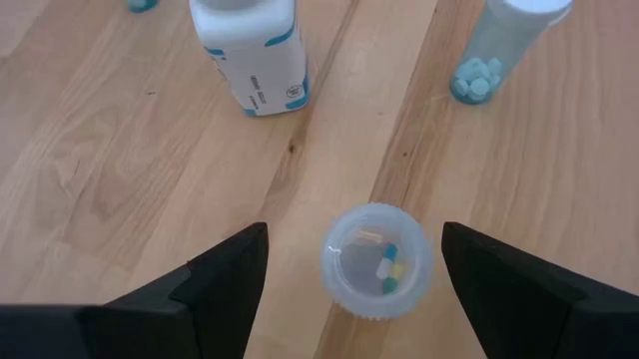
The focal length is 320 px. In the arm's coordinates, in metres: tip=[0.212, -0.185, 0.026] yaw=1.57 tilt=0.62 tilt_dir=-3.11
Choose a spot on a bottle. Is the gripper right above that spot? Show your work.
Bottle: pixel (247, 30)
Spot straight below the gripper: (352, 238)
Offset right in the image ≈ -0.035 m
Offset up in the image ≈ 0.068 m
Image right, in the arm's axes = (cos(yaw), sin(yaw)) = (cos(1.57), sin(1.57)) = (0.001, 1.000)
Image up, in the arm's axes = (-sin(yaw), cos(yaw)) = (-1.000, 0.001)
Move = offset right × image right + offset up × image up = -0.035 × (0.001, 1.000) + 0.068 × (-1.000, 0.001) = (-0.068, -0.035) m
New position = tip + move = (0.212, -0.185) + (-0.068, -0.035) = (0.144, -0.220) m
Length of the move = √((-0.068)² + (-0.035)²) = 0.076 m
Lined up (within 0.02 m)? 0.076 ≥ 0.02, so no
